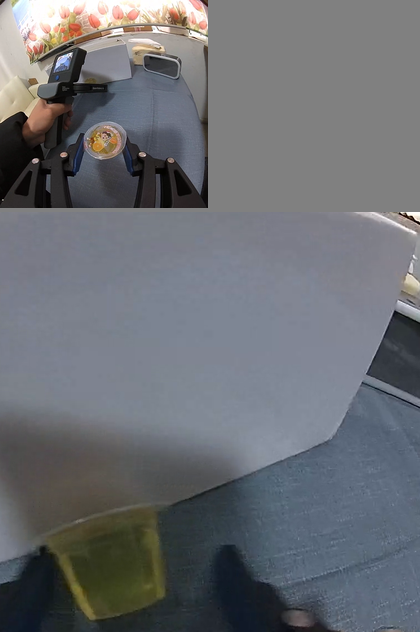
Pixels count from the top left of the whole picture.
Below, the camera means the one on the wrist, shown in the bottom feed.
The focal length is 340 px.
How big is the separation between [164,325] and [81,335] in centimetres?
1.9

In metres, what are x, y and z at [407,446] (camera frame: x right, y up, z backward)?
(0.126, -0.011, -0.189)

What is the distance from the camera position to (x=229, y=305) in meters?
0.079

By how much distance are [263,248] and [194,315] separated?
2.4cm

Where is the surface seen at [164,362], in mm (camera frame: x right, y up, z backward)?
(-11, 14, -80)

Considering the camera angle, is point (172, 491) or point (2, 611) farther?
point (172, 491)

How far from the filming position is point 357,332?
0.118m

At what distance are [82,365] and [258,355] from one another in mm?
51

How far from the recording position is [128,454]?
0.313ft

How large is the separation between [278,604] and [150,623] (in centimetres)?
4.6

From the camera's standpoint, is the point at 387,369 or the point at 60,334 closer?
the point at 60,334

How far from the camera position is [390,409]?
213mm

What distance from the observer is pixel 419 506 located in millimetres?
157

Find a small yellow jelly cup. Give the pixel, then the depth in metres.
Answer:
(112, 568), 0.091 metres

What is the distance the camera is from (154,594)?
0.324 feet

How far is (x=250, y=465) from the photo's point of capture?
142 millimetres

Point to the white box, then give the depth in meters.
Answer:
(59, 347), 0.061 meters

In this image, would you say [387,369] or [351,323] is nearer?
[351,323]

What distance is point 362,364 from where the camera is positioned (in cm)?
13.7
